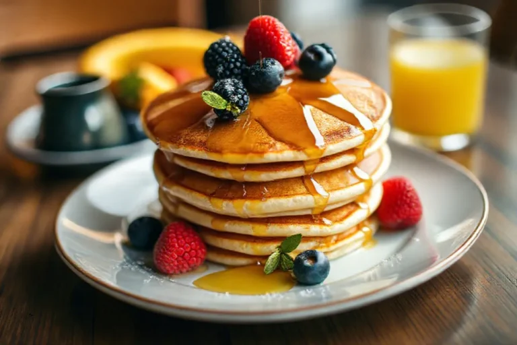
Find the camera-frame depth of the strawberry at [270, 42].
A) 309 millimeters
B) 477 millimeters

B

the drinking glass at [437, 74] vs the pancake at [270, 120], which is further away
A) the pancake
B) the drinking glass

B

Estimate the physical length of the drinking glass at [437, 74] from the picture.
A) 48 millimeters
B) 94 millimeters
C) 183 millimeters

B

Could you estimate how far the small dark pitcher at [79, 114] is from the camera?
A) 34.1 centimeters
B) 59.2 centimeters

B

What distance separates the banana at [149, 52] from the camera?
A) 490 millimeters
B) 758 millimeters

B

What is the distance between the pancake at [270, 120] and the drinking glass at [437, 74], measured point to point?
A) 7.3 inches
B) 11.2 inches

A

